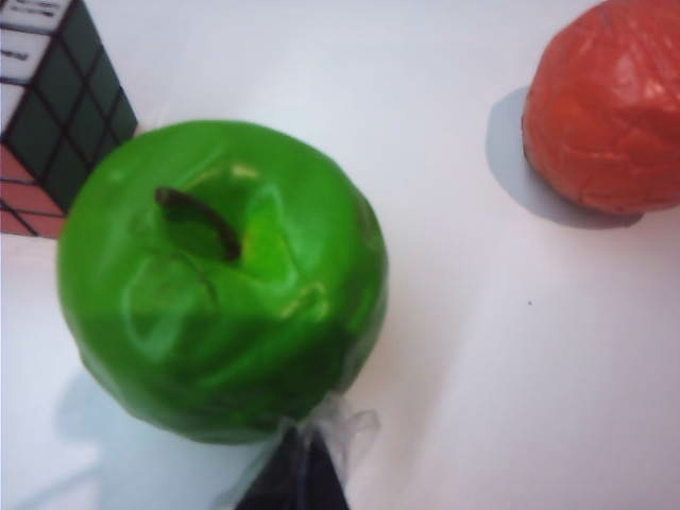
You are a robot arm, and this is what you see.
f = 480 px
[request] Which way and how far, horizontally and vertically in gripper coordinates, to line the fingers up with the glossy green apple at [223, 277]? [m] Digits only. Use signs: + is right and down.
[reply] [-0.016, -0.028]
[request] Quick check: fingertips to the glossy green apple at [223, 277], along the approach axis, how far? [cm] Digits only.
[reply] 1.8
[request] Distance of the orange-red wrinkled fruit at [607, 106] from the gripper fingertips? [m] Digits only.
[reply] 0.130
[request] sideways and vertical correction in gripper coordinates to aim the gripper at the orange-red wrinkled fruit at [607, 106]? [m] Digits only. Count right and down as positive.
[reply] [0.086, -0.048]
